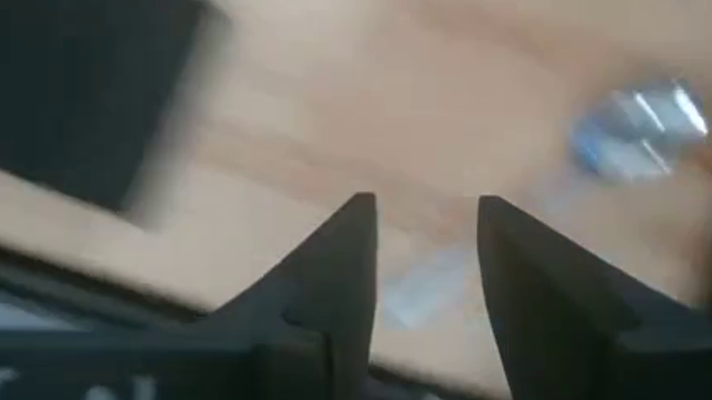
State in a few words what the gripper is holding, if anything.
Nothing; the jaws are open.
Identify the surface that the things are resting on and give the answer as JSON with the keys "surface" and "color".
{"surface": "wood-look surface", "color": "light tan"}
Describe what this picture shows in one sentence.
A blurry view past two dark gripper jaws shows a light wood-toned surface with a shiny silver and blue object, a pale strip and a large dark shape on it.
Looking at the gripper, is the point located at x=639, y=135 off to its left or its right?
right
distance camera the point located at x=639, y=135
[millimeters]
270 mm
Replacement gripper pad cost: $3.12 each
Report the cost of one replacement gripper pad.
One replacement gripper pad costs $3.12.
